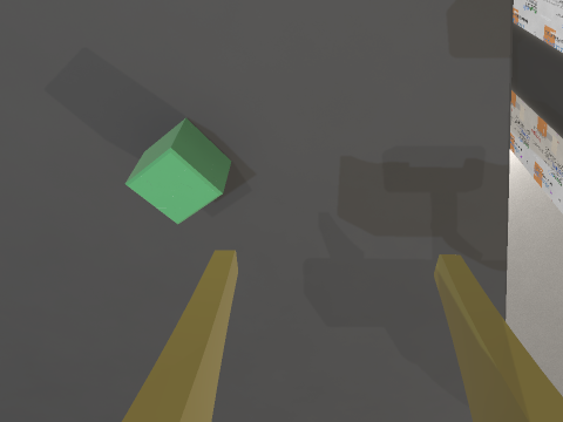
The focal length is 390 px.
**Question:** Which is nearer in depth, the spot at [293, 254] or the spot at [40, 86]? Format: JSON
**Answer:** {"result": "spot at [40, 86]"}

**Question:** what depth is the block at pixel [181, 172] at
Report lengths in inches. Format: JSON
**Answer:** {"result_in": 8.0}

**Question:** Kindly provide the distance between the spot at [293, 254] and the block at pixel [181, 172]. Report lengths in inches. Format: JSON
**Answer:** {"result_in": 4.5}

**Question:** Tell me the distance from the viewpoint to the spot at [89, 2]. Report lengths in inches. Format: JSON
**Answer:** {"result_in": 7.4}

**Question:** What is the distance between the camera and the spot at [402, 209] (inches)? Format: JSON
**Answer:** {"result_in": 10.0}

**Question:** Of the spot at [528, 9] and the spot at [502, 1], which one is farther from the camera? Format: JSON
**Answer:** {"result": "spot at [528, 9]"}

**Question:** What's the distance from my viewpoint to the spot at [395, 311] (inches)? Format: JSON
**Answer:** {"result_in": 12.7}

